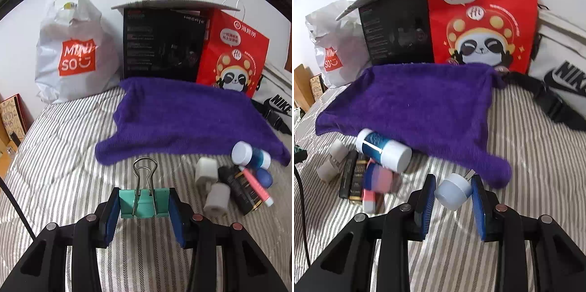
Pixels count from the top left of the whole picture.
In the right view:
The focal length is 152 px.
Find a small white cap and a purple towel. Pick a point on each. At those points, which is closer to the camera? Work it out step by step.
Small white cap: at (453, 191), depth ≈ 10.4 cm
Purple towel: at (426, 106), depth ≈ 26.4 cm
Depths: 10.4 < 26.4
Closer to the camera: small white cap
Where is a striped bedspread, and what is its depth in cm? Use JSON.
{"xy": [549, 182], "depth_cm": 16.6}
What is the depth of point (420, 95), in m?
0.288
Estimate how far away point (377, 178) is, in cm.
15.8
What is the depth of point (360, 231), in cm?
5.3
